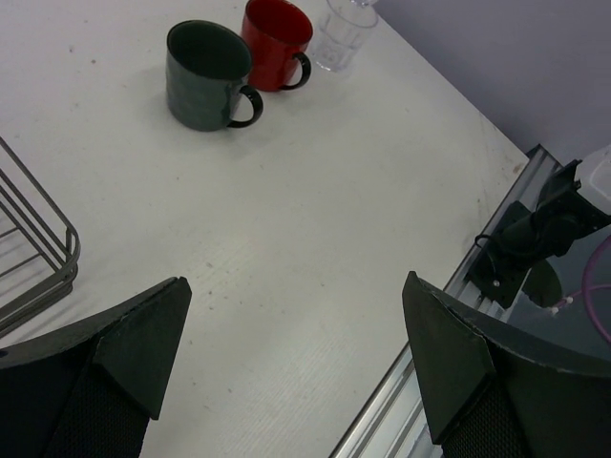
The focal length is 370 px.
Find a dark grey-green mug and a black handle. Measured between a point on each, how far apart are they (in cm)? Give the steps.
Dark grey-green mug: pixel (208, 62), depth ≈ 44.3 cm
Black handle: pixel (306, 67), depth ≈ 45.8 cm
Difference across the image ≈ 11.8 cm
Depth difference = 45.8 - 44.3 = 1.5 cm
Straight-line distance = sqrt(difference across the image^2 + depth difference^2) = sqrt(11.8^2 + 1.5^2) = 11.9 cm
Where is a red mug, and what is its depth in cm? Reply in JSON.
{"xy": [277, 29], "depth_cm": 50.2}
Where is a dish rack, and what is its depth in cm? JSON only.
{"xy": [39, 239], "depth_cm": 32.9}
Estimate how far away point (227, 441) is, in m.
0.317
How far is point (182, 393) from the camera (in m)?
0.320
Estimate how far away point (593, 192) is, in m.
0.402
